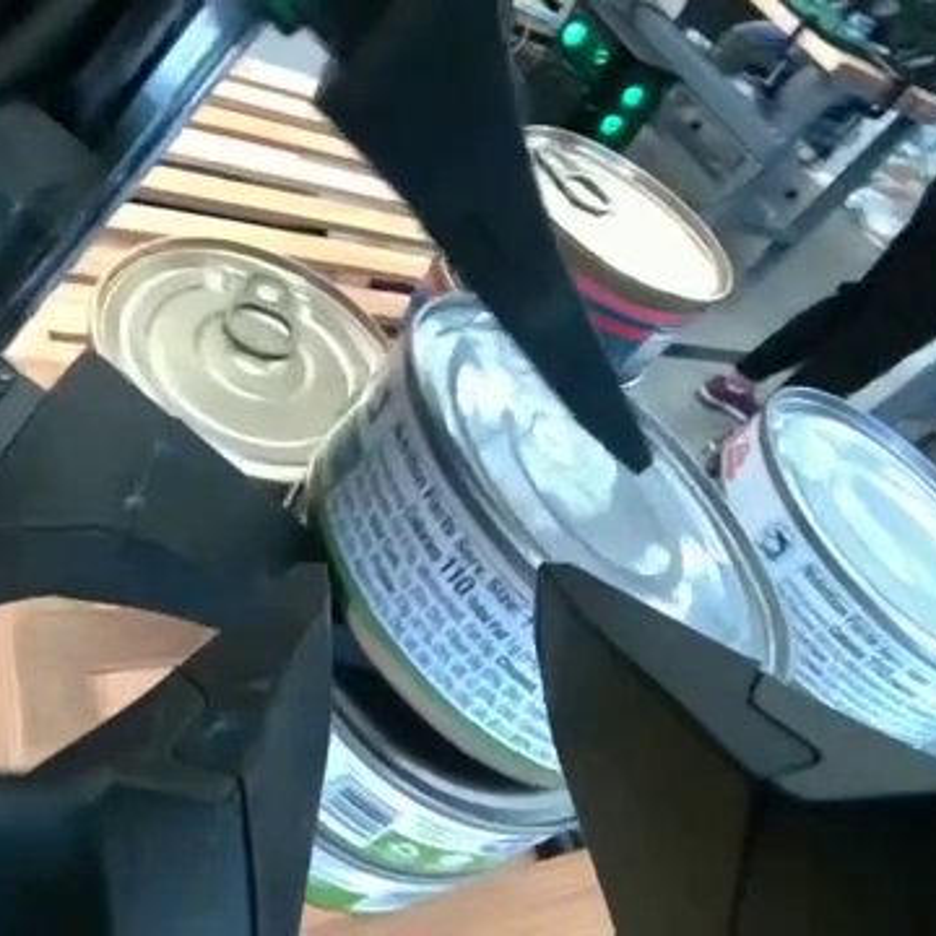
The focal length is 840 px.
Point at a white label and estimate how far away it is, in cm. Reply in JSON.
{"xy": [859, 666], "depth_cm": 17.8}
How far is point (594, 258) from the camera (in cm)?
24.9
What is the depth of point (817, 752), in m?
0.059
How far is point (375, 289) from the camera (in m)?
0.341
